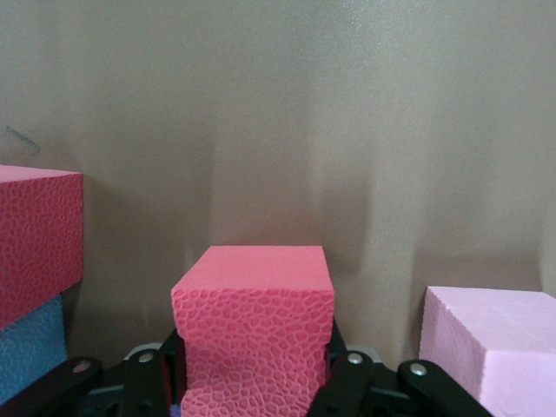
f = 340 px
Operator: What's the depth to the pink block at (x=492, y=347)?
a. 6.0 cm
b. 12.3 cm
c. 52.0 cm
d. 25.3 cm
Robot: b
Operator: Estimate the true distance between the point at (x=150, y=51) and the point at (x=155, y=141).
a. 2.0 cm
b. 4.3 cm
c. 2.9 cm
Robot: b
Operator: What distance is the red block at (x=252, y=321) from the camera at?
a. 12.7 cm
b. 30.0 cm
c. 19.5 cm
d. 8.3 cm
Robot: a
Operator: Looking at this photo, what's the depth of the point at (x=258, y=210)?
a. 12.3 cm
b. 17.5 cm
Robot: b
Operator: i need the depth for the point at (x=150, y=51)
a. 8.8 cm
b. 16.5 cm
Robot: b
